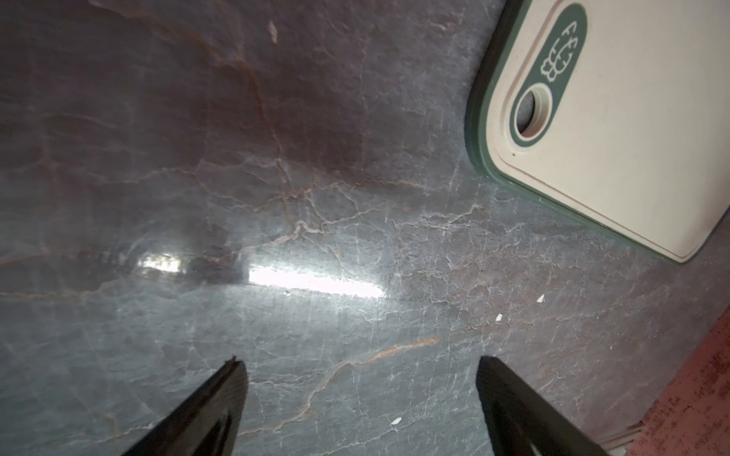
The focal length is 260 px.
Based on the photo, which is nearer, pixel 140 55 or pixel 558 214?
pixel 140 55

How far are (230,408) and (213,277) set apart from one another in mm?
53

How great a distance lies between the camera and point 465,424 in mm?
257

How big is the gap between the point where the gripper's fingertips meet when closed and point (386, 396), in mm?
122

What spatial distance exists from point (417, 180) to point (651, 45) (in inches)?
6.67

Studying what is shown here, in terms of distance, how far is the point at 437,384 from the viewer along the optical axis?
213 mm

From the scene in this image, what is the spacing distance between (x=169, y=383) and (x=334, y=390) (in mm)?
93

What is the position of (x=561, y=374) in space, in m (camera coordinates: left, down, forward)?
(-0.240, 0.167, 0.307)

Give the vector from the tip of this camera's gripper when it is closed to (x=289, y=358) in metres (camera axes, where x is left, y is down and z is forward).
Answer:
(0.042, 0.021, 0.052)

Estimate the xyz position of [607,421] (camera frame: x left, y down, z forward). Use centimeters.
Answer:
(-44.0, 32.9, 45.8)

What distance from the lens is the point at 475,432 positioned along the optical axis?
0.273 metres

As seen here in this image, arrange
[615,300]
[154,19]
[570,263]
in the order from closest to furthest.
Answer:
[154,19], [570,263], [615,300]

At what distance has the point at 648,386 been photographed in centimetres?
48.2

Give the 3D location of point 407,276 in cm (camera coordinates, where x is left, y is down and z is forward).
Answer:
(-2.8, 2.9, 16.0)

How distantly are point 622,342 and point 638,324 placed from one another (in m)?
0.030

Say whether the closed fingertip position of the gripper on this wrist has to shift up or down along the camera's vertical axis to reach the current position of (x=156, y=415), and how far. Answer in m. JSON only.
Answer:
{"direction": "down", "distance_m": 0.040}

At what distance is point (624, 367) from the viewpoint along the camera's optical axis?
0.389 metres

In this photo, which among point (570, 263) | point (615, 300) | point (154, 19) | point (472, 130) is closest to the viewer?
point (154, 19)

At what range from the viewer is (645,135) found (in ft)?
0.611

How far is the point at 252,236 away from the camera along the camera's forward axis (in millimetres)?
116

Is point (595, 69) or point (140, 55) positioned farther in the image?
point (595, 69)

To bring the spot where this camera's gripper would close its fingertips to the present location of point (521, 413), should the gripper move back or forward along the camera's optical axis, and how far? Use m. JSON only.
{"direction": "back", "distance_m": 0.025}

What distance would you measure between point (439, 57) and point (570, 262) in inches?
8.27

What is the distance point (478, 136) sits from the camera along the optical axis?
0.131 meters

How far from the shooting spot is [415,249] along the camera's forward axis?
6.07 inches

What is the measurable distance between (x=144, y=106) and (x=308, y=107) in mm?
56

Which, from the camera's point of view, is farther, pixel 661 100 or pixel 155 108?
pixel 661 100
